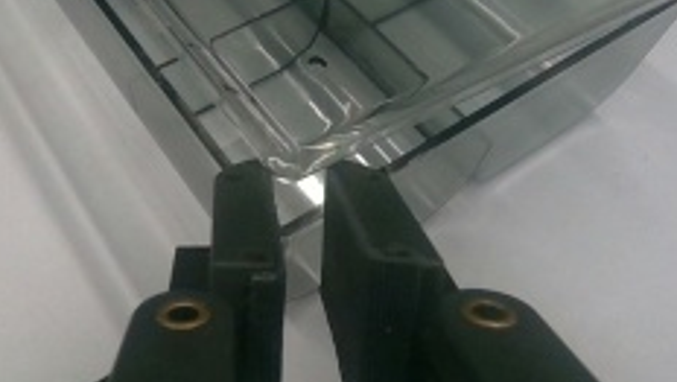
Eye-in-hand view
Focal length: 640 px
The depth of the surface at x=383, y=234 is 81 millimeters.
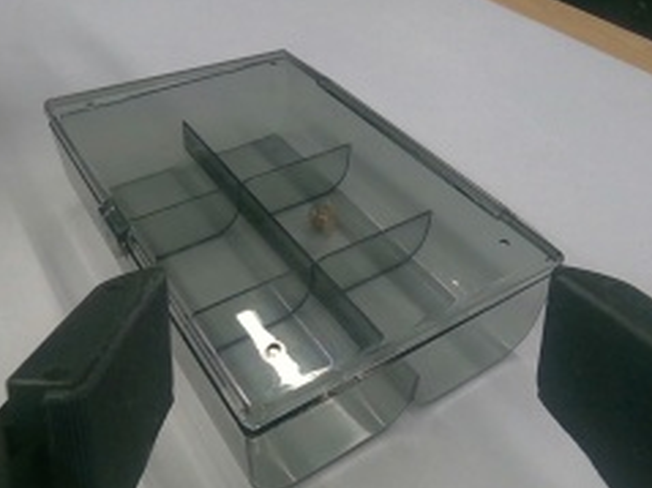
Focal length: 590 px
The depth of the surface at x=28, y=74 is 373 millimeters.
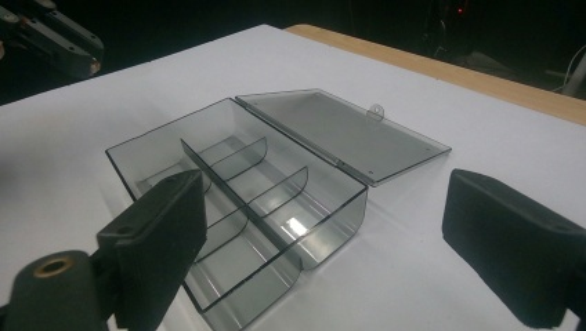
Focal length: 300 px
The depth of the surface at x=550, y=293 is 62 millimeters.
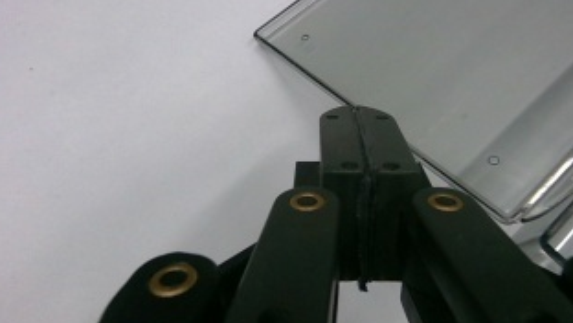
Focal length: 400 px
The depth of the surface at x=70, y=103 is 173 millimeters.
